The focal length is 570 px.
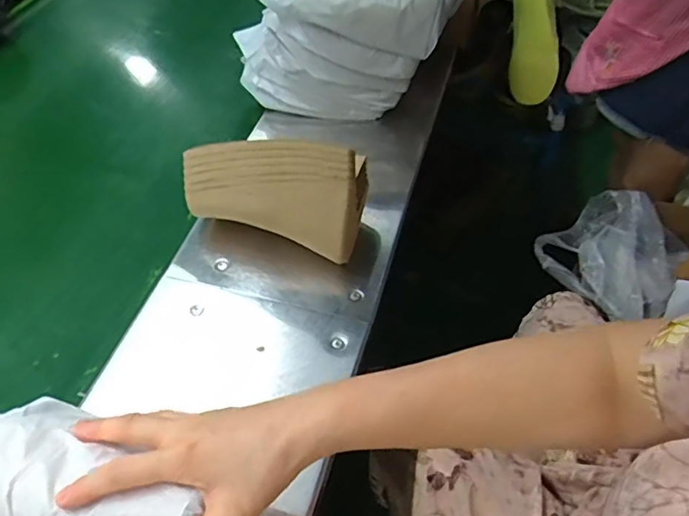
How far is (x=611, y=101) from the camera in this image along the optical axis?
1049 mm

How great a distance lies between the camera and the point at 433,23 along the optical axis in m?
0.681

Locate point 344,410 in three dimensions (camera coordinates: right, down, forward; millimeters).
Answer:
(0, 95, 351)

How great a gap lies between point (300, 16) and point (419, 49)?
150 millimetres

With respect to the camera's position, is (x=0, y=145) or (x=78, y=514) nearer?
(x=78, y=514)

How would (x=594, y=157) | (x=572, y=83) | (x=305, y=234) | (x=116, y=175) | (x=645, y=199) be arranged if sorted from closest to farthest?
(x=305, y=234) → (x=116, y=175) → (x=645, y=199) → (x=572, y=83) → (x=594, y=157)

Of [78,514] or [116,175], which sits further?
[116,175]

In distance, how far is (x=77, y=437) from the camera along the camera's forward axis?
0.392 metres

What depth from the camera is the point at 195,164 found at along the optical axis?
61.5 cm

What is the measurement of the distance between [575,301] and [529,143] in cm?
67.5

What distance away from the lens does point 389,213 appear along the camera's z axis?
3.136 ft

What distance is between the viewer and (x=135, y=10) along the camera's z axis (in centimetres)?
121.8

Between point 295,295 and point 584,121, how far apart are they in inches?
36.46

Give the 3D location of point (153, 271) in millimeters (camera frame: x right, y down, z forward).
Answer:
(-221, 15, 665)

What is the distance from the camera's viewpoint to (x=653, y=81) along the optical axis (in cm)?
100.6

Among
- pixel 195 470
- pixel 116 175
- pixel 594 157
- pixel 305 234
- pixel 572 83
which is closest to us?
pixel 195 470

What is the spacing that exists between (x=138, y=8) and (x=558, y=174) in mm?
1031

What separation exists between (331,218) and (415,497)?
0.316 metres

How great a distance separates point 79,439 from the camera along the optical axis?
391 mm

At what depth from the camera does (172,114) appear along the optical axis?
2.650 feet

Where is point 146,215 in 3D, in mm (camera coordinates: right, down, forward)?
(-249, -54, 720)

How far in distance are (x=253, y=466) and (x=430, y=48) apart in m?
0.549

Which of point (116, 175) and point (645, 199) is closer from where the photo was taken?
point (116, 175)
